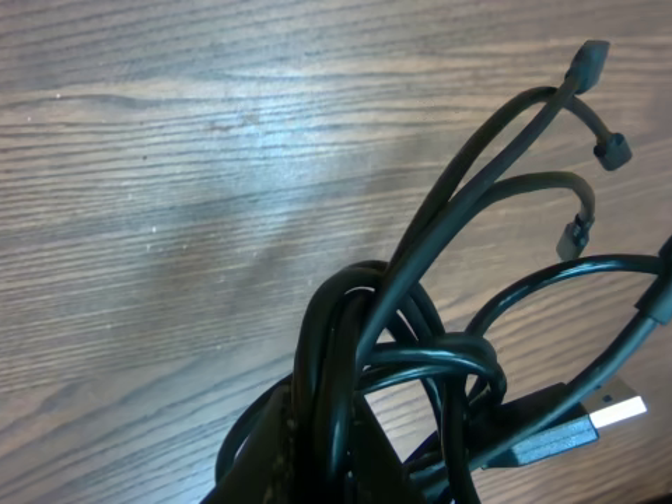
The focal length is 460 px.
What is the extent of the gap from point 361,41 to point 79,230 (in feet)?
0.67

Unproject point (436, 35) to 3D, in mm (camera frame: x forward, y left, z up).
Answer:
(297, -65, 141)

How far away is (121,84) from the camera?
25.4 centimetres

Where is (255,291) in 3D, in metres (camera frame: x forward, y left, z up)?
(0.281, 0.050, -0.025)

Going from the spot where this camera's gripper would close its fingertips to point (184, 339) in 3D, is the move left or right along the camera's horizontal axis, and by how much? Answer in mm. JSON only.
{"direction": "left", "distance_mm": 89}

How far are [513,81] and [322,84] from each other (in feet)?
0.44

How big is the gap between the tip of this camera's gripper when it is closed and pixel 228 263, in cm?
19.3

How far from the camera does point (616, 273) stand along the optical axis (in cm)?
34.8

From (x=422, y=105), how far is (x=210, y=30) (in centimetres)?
13.8

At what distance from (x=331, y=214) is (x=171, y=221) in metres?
0.10

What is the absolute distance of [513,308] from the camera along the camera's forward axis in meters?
0.33

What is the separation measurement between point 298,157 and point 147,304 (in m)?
0.13

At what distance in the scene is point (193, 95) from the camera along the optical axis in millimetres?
263

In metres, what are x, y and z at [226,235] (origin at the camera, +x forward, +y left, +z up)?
(0.274, 0.067, 0.010)

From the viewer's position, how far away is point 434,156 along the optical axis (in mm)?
303

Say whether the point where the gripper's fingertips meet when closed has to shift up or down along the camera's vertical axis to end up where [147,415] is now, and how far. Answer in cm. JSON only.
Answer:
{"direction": "down", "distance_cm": 6.5}

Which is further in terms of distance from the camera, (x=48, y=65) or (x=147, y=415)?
(x=147, y=415)

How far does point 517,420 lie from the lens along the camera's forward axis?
0.12 metres

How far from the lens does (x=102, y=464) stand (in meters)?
0.27

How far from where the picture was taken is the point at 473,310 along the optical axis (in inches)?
12.60

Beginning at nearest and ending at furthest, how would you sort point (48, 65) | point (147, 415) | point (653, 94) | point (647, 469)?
1. point (48, 65)
2. point (147, 415)
3. point (653, 94)
4. point (647, 469)

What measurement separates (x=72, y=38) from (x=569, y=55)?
0.32 m

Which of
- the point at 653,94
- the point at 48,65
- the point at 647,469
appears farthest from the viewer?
the point at 647,469

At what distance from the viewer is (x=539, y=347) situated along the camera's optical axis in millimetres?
336

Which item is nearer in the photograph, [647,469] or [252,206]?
[252,206]

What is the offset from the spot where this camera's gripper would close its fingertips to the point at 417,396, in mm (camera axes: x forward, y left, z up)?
(220, -59, -66)

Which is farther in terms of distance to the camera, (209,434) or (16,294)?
(209,434)
